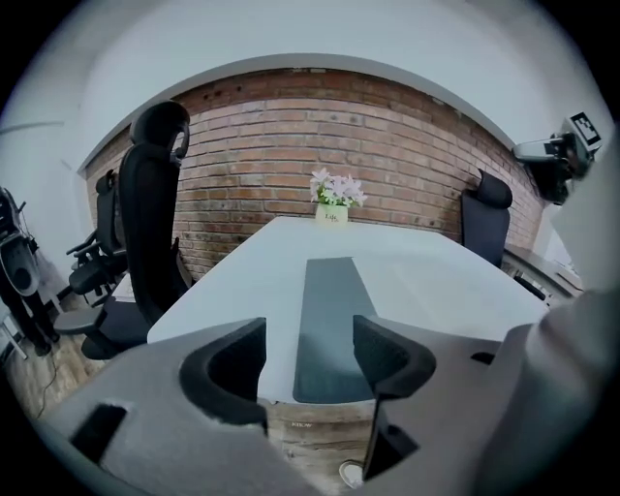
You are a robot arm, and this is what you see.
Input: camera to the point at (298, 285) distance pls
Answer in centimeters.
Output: 21.9 centimeters
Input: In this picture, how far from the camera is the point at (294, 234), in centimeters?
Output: 42.5 centimeters
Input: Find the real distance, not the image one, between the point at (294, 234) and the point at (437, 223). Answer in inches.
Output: 31.3 inches
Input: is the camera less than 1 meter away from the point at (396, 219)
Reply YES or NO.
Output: YES
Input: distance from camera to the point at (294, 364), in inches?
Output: 4.3 inches
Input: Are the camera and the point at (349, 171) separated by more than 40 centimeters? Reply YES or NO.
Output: YES
